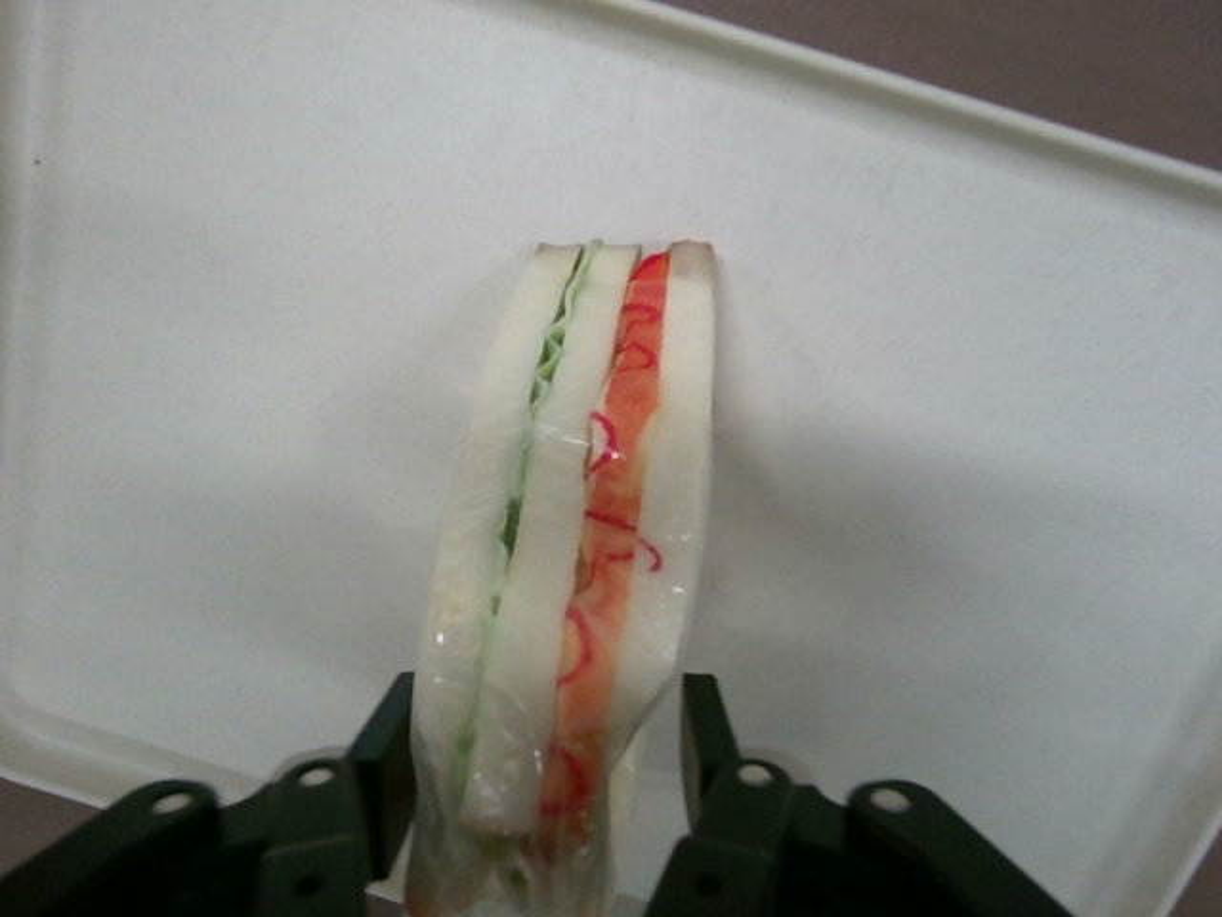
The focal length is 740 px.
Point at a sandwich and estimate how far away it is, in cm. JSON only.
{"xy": [573, 554], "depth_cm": 13.2}
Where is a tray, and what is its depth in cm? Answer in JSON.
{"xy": [955, 383], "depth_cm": 19.4}
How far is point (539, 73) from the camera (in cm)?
18.5
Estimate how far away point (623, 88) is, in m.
0.184
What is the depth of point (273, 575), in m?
0.225
